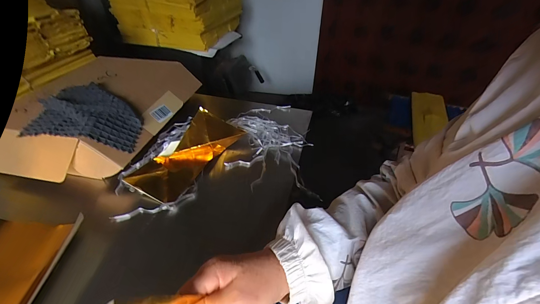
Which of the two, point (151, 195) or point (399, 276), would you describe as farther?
point (151, 195)

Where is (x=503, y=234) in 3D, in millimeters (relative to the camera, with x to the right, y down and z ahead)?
(137, 49, 151)

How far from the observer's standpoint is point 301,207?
303 millimetres

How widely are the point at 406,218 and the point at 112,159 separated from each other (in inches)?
18.31

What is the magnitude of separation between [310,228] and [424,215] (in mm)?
112

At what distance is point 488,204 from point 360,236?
0.396ft

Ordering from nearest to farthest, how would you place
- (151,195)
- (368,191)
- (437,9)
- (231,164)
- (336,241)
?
(336,241)
(368,191)
(151,195)
(231,164)
(437,9)

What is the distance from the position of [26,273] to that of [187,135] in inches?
12.21

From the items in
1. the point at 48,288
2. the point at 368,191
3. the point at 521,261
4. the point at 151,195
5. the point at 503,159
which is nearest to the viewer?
the point at 521,261

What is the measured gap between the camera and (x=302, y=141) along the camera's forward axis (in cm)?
56.4

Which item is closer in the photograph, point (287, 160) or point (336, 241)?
point (336, 241)

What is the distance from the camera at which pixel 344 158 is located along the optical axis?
1219 millimetres

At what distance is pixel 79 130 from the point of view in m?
0.45

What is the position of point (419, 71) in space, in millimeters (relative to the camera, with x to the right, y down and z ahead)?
(735, -394, 1259)

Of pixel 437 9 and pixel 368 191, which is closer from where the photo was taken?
pixel 368 191

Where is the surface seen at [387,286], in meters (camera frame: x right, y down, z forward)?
(0.093, 0.106, 0.203)

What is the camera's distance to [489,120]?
0.18 m

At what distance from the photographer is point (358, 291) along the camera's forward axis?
217mm

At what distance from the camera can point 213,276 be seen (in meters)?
0.23

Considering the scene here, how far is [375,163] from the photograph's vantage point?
1182mm

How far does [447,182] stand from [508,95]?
0.07 m

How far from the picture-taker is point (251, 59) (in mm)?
1263

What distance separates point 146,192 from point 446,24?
1.30m
